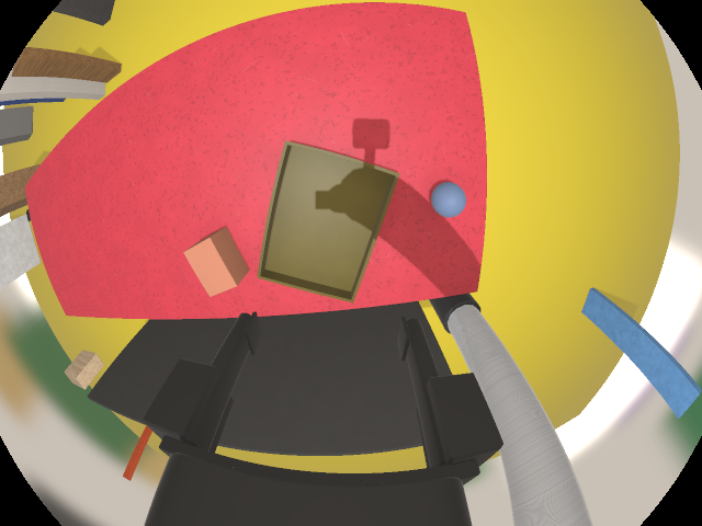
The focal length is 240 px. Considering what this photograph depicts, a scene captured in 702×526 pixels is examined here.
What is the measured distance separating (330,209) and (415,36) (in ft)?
1.11

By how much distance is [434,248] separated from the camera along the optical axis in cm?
41.9

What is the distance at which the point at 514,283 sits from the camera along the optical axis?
1.26 metres

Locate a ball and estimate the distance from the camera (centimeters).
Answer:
(449, 199), 33.0 centimeters

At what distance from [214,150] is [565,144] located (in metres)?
1.67

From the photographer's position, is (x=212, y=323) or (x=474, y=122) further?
(x=212, y=323)

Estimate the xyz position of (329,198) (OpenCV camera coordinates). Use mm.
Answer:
(-34, -102, 376)

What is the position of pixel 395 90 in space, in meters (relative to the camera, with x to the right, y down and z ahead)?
(0.069, -0.269, 0.308)

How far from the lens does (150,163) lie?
0.33m

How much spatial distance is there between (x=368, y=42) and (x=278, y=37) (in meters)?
0.15

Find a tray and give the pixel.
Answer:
[324,220]

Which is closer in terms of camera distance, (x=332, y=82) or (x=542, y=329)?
(x=332, y=82)

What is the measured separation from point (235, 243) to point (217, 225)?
48mm

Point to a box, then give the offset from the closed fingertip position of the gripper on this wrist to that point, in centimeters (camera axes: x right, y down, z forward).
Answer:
(217, 262), offset (-20.1, -3.5, 22.8)

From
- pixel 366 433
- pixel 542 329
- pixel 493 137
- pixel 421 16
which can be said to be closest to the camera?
pixel 421 16

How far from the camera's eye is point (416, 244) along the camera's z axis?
416 millimetres

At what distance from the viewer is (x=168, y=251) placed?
1.321 feet

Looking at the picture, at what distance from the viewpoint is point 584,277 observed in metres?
1.28

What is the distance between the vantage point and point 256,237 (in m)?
0.40

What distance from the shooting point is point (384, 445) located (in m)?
0.47
